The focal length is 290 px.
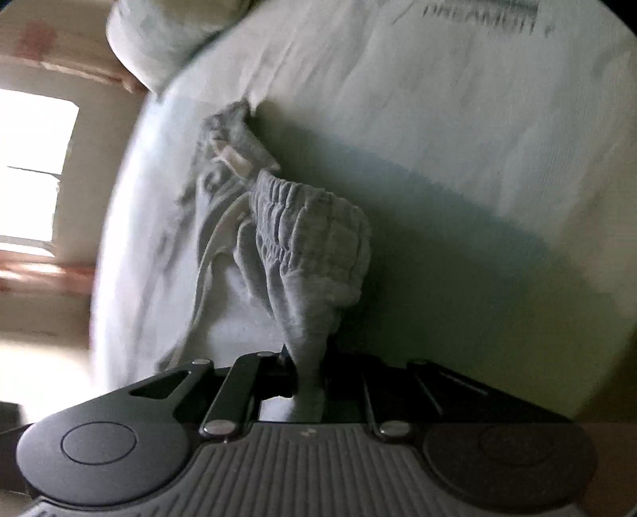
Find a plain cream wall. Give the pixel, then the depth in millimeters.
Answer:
(96, 131), 1854 millimeters

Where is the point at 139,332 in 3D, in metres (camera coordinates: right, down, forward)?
(-0.363, 0.125, 0.552)

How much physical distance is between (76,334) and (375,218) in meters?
3.306

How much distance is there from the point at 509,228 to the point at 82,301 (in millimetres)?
3292

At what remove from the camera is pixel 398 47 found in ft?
0.564

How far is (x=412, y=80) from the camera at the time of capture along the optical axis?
16.4cm

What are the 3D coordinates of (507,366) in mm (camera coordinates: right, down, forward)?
(94, 44, 112)

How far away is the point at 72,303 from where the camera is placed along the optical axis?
2290 mm

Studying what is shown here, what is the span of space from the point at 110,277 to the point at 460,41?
1.226m

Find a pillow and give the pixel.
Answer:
(159,44)

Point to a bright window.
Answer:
(32, 167)

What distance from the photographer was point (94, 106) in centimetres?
172.6

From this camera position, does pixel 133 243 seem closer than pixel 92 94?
Yes

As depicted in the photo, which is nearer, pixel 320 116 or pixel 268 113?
pixel 320 116

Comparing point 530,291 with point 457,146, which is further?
point 457,146

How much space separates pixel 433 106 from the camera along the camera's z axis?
152mm

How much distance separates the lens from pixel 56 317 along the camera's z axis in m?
2.208

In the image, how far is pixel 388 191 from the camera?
6.80 inches

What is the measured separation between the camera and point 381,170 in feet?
0.583
